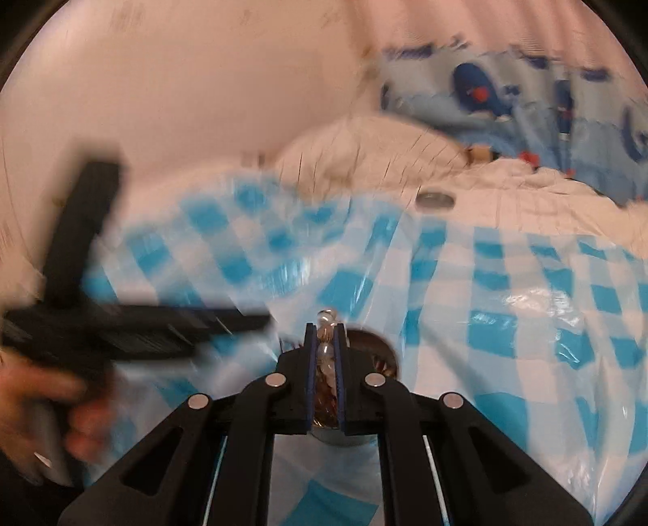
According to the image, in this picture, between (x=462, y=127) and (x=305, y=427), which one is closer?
(x=305, y=427)

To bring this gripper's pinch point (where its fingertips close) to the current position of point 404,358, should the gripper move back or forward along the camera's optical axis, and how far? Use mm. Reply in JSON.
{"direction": "forward", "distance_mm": 92}

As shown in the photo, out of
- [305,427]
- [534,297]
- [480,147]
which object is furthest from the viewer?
[480,147]

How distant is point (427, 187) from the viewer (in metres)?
0.62

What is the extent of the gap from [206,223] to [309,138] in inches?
21.81

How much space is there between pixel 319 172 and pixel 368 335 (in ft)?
1.85

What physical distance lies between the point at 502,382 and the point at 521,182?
66.8 centimetres

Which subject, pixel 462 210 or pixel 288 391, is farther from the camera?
pixel 462 210

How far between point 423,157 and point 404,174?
0.15 metres

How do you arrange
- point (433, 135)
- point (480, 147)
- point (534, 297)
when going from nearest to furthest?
point (534, 297) < point (480, 147) < point (433, 135)

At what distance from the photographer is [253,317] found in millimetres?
147

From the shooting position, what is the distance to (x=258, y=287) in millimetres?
318

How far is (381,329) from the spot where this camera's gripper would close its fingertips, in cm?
13.1

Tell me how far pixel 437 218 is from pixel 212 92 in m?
0.78

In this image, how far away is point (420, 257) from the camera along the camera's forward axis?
0.35m

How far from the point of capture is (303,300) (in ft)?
0.92

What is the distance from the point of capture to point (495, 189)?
1.742 feet

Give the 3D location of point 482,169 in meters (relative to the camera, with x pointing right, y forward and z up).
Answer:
(0.492, 0.621, 0.322)

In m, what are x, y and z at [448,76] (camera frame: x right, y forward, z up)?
(0.449, 0.614, 0.713)

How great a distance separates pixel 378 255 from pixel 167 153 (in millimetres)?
669

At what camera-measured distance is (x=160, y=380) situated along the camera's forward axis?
0.22 metres

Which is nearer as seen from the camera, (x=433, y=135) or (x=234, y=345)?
(x=234, y=345)

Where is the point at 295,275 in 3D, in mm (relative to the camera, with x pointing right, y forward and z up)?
(-40, 323, -5)

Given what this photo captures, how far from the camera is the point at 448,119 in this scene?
28.54 inches

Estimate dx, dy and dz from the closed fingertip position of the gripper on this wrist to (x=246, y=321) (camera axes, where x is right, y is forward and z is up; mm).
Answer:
(-48, 12, 7)

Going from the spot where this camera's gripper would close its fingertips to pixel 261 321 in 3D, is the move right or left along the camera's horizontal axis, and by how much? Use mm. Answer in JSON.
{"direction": "left", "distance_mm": 42}

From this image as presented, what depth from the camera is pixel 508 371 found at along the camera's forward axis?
160 millimetres
